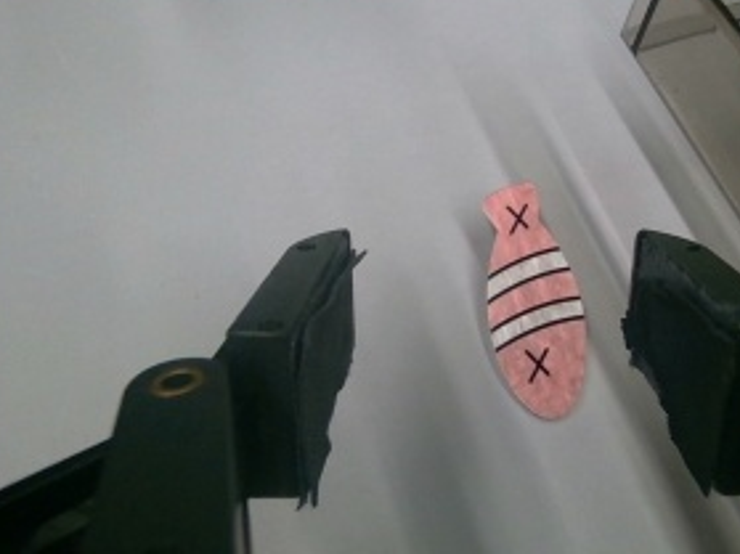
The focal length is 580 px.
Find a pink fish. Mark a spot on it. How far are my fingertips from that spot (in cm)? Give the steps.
Where the fingertips would meet: pixel (490, 269), depth ≈ 11.2 cm
Pink fish: pixel (537, 316), depth ≈ 13.9 cm
Forward = object depth − fingertip depth = 13.9 − 11.2 = 2.7 cm
Right of the fingertips ≈ 1.3 cm
Down from the fingertips ≈ 1.3 cm
Distance = √(forward² + right² + down²) = √(2.7² + 1.3² + 1.3²) = 3.3 cm
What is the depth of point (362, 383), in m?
0.134
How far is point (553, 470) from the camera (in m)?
0.129
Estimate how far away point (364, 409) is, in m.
0.132
